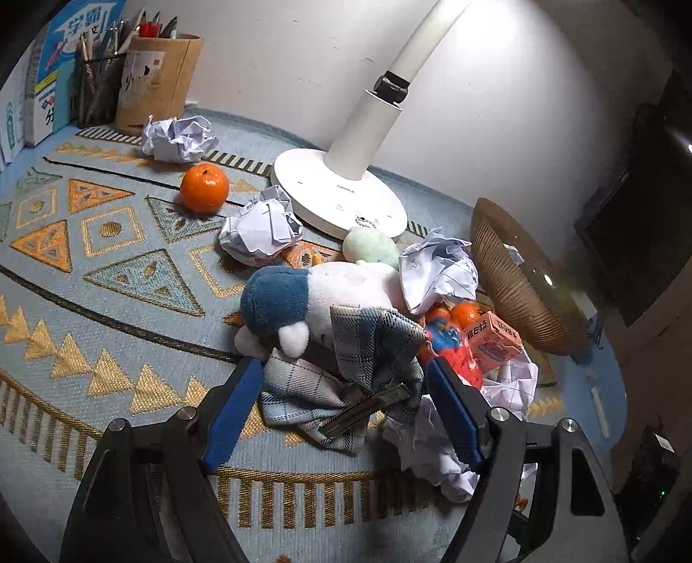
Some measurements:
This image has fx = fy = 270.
What's the depth to the spot at [416, 183]?
=> 36.7 cm
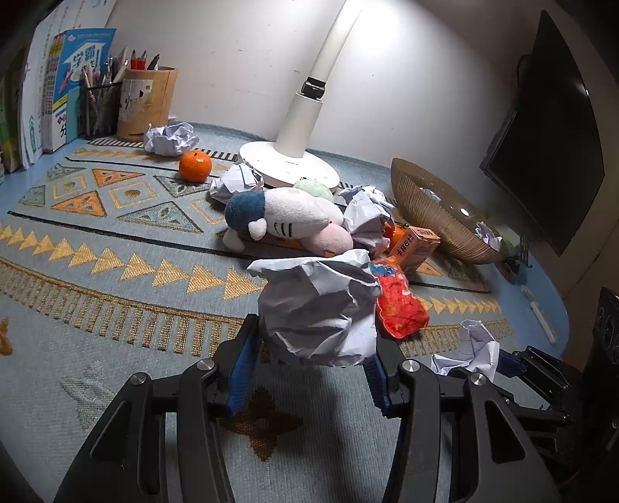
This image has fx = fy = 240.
What's the depth to the spot at [178, 299]?
=> 13.9 cm
